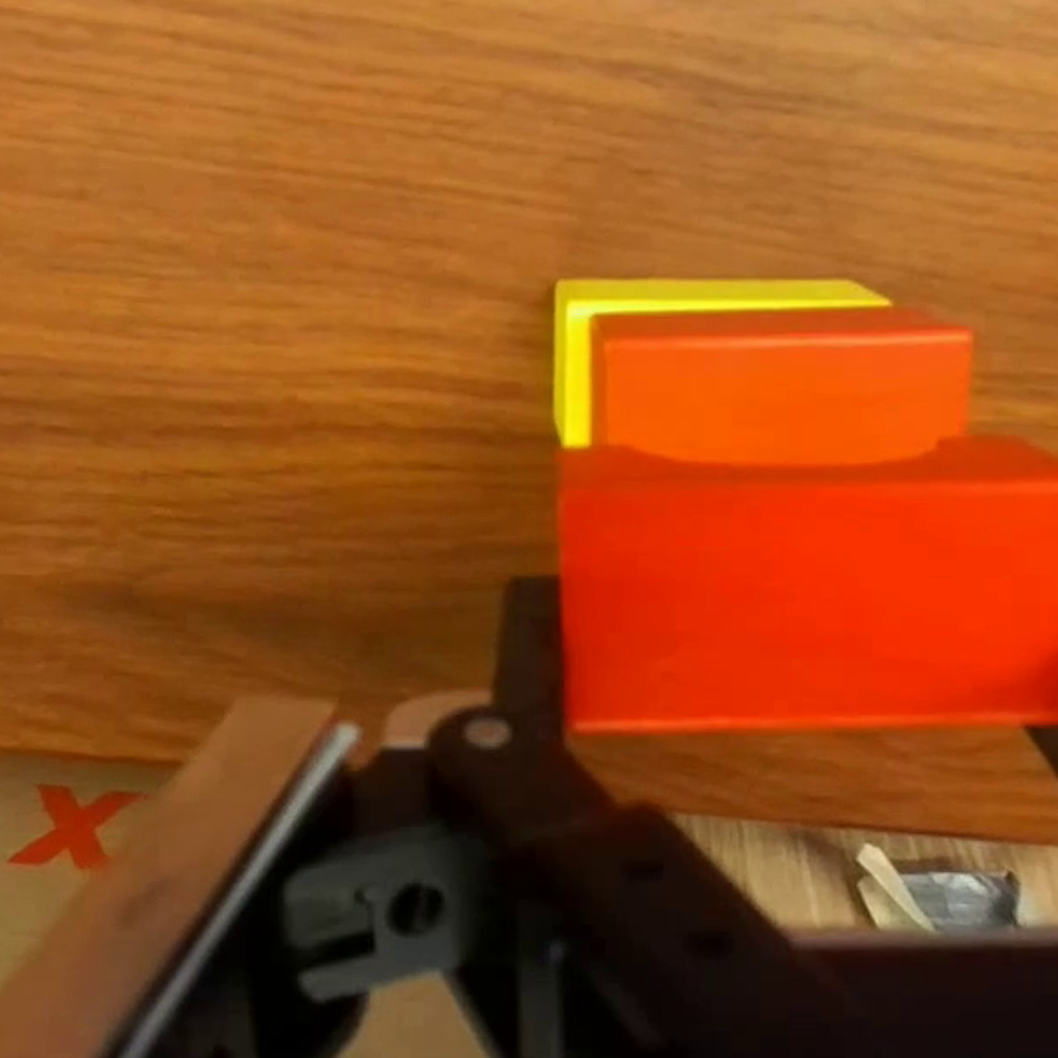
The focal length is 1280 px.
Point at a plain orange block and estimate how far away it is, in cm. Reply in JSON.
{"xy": [790, 594], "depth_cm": 14.9}
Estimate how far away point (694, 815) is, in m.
0.310
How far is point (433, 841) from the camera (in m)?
0.114
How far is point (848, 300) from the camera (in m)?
0.240
